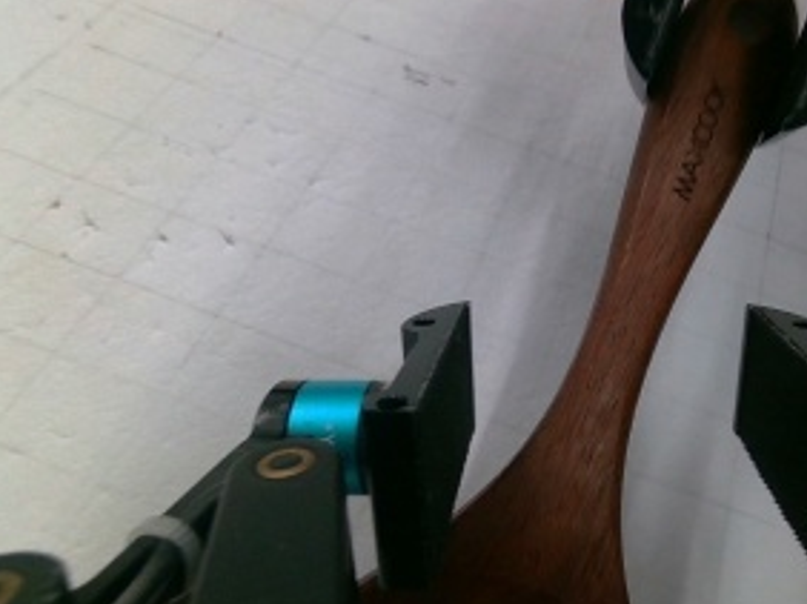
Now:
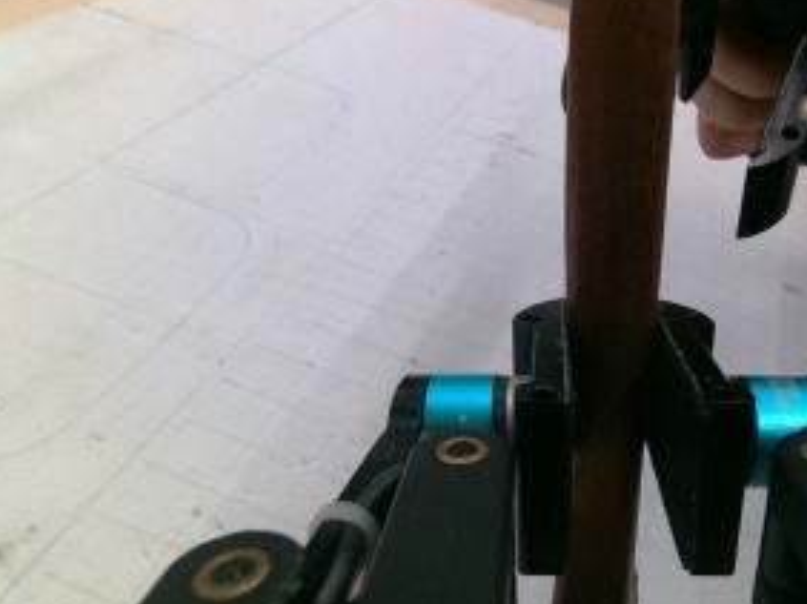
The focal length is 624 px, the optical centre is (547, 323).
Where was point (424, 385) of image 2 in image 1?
on the gripper
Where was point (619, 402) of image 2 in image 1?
moved
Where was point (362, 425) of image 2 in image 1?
[292, 108]
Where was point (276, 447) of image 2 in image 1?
[170, 130]
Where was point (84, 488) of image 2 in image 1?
out of view
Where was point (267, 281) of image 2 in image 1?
out of view
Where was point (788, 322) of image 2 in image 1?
out of view
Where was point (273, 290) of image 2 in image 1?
out of view
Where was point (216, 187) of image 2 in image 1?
out of view
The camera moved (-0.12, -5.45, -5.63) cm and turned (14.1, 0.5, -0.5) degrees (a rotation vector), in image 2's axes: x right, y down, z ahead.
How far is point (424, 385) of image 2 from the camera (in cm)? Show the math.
Same point in image 1: it moves with the camera, so can't triangulate
Estimated depth ≈ 8.5 cm
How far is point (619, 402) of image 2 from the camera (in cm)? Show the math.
Same point in image 1: it moved, so can't triangulate
Estimated depth ≈ 9.5 cm
